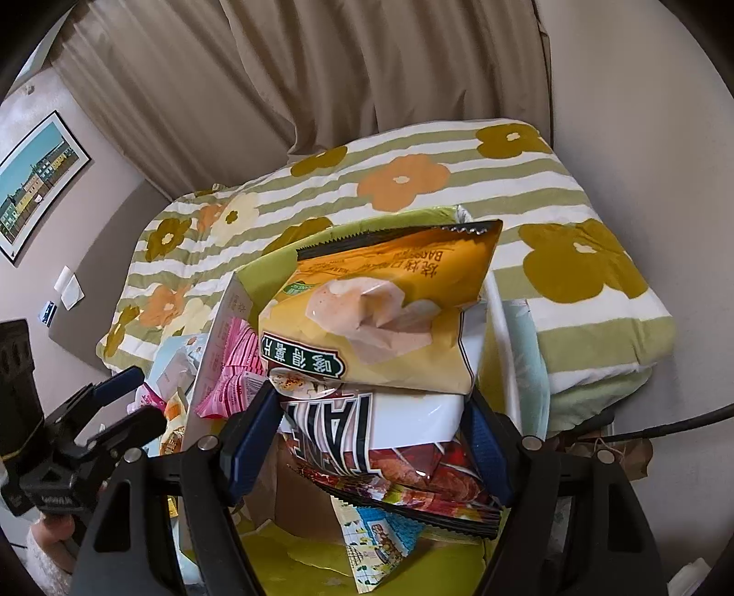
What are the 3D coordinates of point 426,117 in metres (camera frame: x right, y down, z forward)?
(0.250, -0.826, 0.967)

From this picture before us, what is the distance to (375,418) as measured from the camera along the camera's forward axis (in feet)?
0.313

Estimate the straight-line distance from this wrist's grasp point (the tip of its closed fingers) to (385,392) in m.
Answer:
0.033

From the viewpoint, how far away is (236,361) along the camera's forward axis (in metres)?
0.216

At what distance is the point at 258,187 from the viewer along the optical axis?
103.5 cm

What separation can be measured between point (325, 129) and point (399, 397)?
1283 millimetres

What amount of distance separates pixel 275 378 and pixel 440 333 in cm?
6.7

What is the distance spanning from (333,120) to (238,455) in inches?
50.64

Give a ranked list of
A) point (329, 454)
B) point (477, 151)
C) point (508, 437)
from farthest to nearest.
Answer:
point (477, 151)
point (329, 454)
point (508, 437)

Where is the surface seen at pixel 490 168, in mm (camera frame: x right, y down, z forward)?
(334, -391, 638)

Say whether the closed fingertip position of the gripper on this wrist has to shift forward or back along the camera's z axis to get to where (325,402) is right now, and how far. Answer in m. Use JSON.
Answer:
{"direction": "back", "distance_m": 0.026}

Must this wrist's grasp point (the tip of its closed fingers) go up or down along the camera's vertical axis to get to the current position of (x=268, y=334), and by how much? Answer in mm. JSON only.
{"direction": "up", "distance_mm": 28}

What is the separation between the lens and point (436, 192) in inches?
26.19

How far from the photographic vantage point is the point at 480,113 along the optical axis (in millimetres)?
885

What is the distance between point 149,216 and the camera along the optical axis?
1170mm

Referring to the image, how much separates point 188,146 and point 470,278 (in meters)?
1.678

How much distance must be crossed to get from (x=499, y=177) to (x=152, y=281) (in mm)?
1316

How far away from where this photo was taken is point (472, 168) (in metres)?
0.662

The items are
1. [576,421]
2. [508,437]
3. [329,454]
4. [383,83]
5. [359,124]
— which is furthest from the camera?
[359,124]

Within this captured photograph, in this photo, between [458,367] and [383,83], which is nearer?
[458,367]

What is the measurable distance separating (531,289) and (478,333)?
1.261 ft

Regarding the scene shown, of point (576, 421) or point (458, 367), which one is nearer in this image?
point (458, 367)

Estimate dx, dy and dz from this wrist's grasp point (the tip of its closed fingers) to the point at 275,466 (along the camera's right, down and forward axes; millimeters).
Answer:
(-98, 127, 123)

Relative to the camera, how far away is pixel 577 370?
318mm

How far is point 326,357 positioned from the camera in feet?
0.321

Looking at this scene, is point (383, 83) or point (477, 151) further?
point (383, 83)

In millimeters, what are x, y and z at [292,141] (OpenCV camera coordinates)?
(-353, -804, 1115)
